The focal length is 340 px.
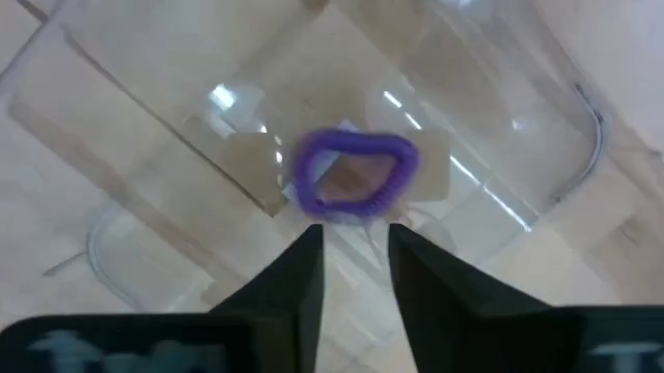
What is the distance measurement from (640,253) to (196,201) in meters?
0.226

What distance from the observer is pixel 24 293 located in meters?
0.164

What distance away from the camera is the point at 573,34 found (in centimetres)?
14.6

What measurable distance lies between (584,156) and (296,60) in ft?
0.471

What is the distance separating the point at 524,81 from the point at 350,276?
0.122m

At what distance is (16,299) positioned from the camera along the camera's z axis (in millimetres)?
164

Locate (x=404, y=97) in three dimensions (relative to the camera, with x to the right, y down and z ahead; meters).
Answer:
(0.032, -0.039, 0.149)

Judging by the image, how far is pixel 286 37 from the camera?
5.53 inches

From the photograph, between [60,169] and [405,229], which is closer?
[405,229]

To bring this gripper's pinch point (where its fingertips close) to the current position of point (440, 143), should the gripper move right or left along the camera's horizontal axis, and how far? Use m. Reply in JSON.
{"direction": "right", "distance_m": 0.039}

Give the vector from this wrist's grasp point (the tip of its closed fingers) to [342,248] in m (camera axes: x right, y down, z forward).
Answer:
(-0.005, 0.012, 0.058)

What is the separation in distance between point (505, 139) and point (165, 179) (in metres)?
0.157

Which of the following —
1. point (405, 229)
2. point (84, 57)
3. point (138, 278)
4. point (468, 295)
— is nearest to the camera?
point (468, 295)

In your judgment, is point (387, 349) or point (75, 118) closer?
point (75, 118)

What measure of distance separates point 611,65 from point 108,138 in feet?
0.737

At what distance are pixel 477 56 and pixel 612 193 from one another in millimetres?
98

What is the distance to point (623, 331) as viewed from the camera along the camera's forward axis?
0.036m

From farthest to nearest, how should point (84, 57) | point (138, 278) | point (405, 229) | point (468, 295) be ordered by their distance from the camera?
1. point (138, 278)
2. point (84, 57)
3. point (405, 229)
4. point (468, 295)

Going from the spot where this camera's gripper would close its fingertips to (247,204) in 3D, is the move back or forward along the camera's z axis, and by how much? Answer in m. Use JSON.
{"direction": "forward", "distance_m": 0.047}

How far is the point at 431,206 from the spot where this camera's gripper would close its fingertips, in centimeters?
6.6

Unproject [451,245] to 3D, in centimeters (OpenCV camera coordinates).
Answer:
(6.0, 2.9, 16.9)

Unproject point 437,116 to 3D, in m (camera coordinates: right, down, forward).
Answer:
(0.048, -0.031, 0.152)

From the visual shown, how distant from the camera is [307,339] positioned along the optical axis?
2.82 inches

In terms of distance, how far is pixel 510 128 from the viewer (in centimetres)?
15.4

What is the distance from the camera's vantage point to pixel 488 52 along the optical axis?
0.479ft

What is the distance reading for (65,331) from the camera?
34mm

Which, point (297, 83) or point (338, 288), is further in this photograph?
point (338, 288)
